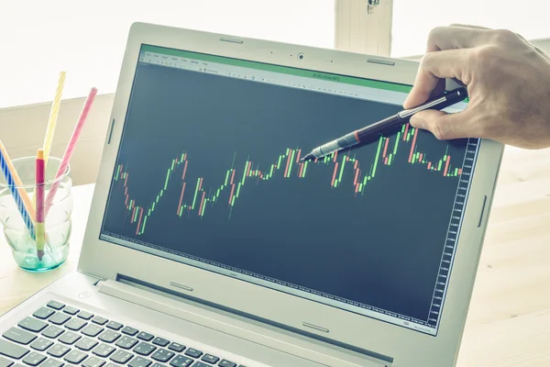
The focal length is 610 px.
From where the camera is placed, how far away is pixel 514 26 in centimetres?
169

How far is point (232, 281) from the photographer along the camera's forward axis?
744 mm

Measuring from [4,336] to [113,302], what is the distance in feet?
0.43

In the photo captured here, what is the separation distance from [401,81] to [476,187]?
0.14 metres

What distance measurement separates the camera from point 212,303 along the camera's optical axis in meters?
0.76

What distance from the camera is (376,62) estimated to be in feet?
2.27

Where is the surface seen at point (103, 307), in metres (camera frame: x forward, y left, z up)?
(0.77, 0.22, -0.16)

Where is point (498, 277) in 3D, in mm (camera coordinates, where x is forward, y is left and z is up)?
(871, -320, -135)

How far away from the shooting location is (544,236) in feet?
3.15

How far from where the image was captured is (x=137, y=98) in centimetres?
81

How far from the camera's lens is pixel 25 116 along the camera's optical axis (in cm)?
118

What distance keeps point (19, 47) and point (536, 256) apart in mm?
1004

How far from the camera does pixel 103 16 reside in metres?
1.23

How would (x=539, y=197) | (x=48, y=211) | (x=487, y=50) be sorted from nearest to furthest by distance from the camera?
(x=487, y=50)
(x=48, y=211)
(x=539, y=197)

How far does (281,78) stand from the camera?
2.41ft

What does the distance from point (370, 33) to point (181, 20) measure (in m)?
0.43

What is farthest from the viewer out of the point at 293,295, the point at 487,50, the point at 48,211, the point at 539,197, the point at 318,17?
the point at 318,17

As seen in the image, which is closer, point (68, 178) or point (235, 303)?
point (235, 303)

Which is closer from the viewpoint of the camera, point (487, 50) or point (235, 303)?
point (487, 50)

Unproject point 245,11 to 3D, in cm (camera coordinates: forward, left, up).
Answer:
(139, 7, 39)

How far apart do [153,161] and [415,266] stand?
0.36m

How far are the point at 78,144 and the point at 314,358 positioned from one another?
2.48ft

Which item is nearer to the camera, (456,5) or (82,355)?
(82,355)
